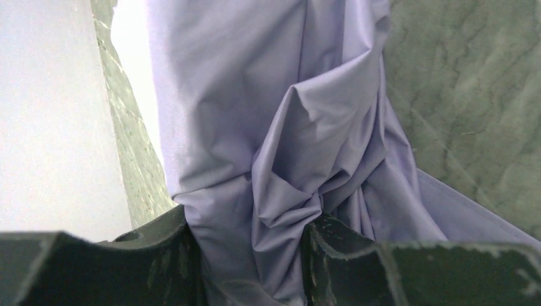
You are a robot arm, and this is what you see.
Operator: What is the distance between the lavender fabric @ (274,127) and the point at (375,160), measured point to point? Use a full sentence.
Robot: The real-world distance between the lavender fabric @ (274,127) and the point at (375,160) is approximately 4.1 cm.
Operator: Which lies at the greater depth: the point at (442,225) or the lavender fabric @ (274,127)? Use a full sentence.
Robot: Of the point at (442,225) and the lavender fabric @ (274,127), the more remote from the camera is the point at (442,225).
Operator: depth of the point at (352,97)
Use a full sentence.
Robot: The point at (352,97) appears at a camera distance of 7.7 cm.
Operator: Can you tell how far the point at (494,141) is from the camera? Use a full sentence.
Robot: From where the picture was taken, the point at (494,141) is about 8.1 cm away.
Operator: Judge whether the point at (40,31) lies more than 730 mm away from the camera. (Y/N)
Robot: N.
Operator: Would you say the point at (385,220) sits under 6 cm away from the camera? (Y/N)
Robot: N.
